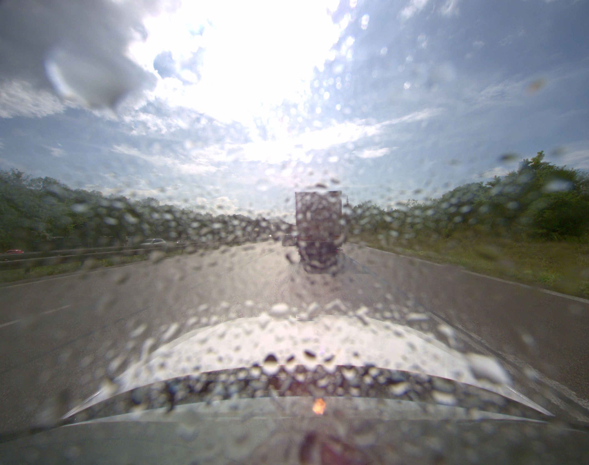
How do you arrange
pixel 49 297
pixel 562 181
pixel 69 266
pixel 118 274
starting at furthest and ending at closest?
pixel 562 181 > pixel 69 266 > pixel 118 274 > pixel 49 297

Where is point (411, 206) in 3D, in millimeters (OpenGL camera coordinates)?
(17814, 3800, -34809)

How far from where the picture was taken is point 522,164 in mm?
17735

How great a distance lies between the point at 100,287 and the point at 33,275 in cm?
428

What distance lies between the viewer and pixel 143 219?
4976cm

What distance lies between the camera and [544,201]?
42.4ft

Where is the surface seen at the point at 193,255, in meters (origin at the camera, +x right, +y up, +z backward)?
(-8.05, -1.80, -16.81)

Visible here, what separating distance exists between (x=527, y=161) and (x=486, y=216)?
5.42 m

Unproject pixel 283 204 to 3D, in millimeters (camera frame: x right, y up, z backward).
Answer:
(-860, 1475, -12399)

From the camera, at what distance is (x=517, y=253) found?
1303 cm

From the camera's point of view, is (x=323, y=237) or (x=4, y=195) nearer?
(x=323, y=237)

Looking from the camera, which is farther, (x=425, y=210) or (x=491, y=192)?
(x=425, y=210)

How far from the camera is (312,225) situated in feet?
40.6

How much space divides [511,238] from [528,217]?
5.86 feet

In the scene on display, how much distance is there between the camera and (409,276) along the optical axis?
24.6 feet

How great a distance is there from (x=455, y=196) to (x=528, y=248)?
1083cm

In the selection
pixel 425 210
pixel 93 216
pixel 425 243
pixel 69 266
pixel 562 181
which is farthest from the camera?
pixel 93 216

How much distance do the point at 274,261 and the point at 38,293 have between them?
8.41 meters

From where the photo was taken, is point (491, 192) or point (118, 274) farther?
point (491, 192)

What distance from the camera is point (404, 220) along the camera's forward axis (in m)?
35.6

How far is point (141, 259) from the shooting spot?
1329 cm

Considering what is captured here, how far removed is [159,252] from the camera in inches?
602

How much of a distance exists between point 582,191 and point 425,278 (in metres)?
16.4
